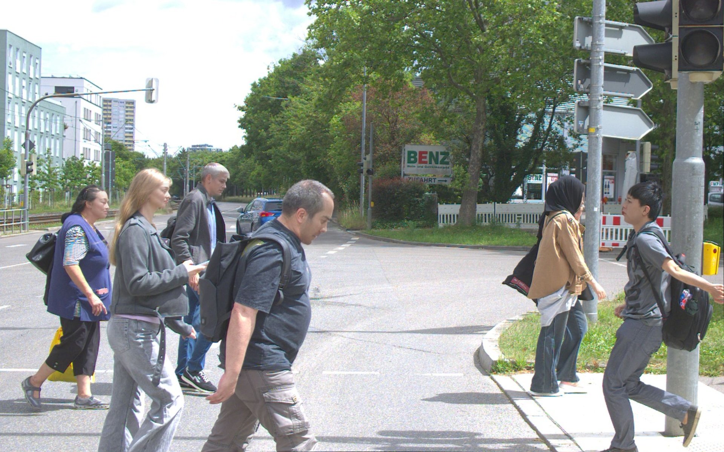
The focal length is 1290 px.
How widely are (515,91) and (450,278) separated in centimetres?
2780

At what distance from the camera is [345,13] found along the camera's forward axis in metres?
42.9

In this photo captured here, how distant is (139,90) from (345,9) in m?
13.2

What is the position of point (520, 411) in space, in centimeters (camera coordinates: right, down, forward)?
(117, 137, 935)

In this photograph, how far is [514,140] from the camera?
5298cm

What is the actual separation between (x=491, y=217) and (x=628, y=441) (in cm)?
3904

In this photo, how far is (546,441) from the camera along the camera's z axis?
26.7 ft

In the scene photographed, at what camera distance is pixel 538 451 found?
7.90 meters

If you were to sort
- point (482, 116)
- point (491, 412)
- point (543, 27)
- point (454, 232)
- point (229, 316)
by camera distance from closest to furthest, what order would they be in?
point (229, 316), point (491, 412), point (543, 27), point (454, 232), point (482, 116)

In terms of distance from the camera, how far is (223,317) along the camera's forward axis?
17.7 ft

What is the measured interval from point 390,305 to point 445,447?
983 cm

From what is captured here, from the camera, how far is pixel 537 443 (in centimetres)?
818

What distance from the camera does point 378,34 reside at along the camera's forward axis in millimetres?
44827

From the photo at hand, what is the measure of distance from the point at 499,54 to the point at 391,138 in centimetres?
1687

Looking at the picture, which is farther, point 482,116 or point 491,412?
point 482,116

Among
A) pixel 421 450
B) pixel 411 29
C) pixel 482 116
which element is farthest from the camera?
pixel 482 116

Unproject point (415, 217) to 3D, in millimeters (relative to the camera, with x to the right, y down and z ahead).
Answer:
(2335, -178, 53853)

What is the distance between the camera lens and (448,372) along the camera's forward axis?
11.4m

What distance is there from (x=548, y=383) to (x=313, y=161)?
6630 centimetres

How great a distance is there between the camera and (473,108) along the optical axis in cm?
5440

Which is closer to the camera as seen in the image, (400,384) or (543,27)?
(400,384)

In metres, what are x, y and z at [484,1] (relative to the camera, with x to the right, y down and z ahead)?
(4.50, -7.89, 46.59)

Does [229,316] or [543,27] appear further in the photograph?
[543,27]
